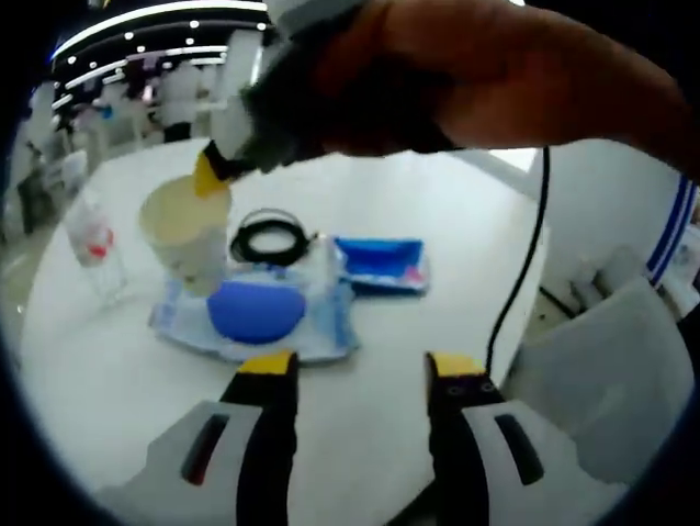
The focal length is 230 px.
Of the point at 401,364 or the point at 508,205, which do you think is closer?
the point at 401,364

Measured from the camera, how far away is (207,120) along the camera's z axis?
2.13 meters

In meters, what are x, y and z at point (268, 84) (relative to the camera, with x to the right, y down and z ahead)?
(-0.037, -0.078, 0.076)

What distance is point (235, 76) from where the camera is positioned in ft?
11.03

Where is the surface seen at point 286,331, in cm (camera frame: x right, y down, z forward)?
(-6.1, 6.5, 21.2)

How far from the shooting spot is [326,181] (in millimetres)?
552

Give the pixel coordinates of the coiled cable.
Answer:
(271, 237)

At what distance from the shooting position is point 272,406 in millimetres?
67

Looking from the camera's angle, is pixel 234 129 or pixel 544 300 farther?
pixel 544 300

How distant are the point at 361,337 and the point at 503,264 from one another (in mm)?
381

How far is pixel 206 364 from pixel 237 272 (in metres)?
0.12

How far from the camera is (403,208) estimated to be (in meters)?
0.53

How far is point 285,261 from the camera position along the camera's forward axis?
0.29 meters

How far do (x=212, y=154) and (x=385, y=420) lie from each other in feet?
0.77

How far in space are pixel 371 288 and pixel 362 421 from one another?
159 millimetres

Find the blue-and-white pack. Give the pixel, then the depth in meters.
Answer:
(326, 320), 0.233 meters

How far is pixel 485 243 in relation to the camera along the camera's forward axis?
0.49 m

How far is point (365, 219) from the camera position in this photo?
0.44 m

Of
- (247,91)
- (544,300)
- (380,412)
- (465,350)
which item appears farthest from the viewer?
(544,300)
